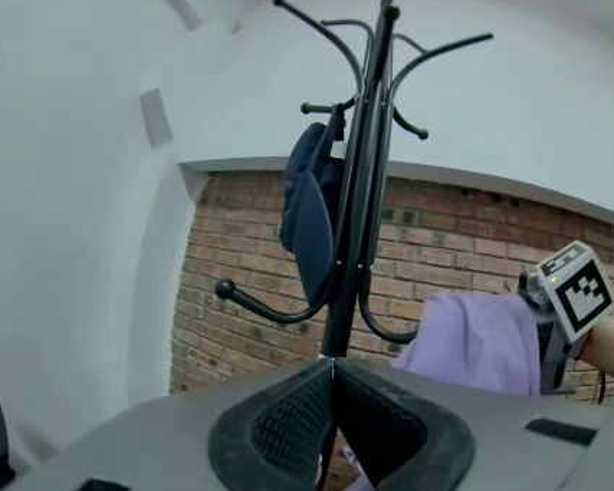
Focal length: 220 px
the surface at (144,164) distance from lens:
76.6 centimeters
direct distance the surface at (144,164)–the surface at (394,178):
96.6 centimeters
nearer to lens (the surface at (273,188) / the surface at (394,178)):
The surface at (394,178)
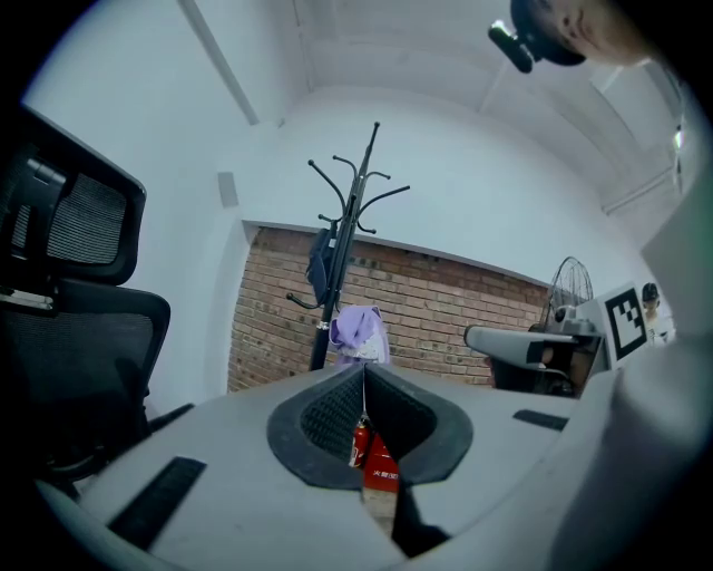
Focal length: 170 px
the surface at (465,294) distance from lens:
91.6 centimeters
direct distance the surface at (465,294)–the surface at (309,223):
99.5 centimeters
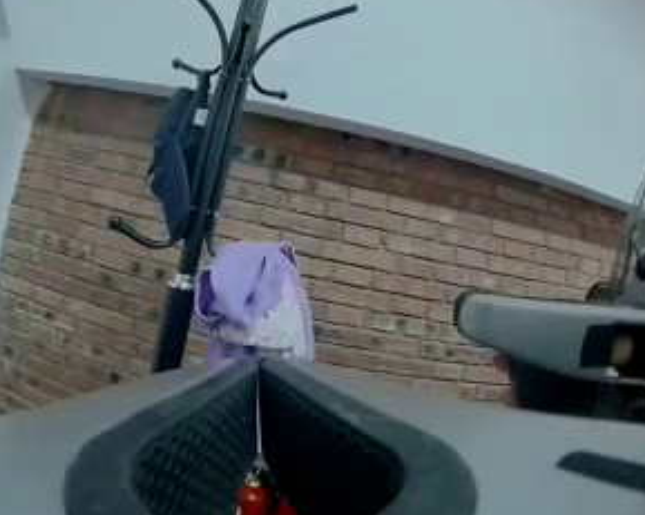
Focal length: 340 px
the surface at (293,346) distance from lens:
46.0 centimeters
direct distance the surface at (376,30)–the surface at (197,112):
61.8 centimeters
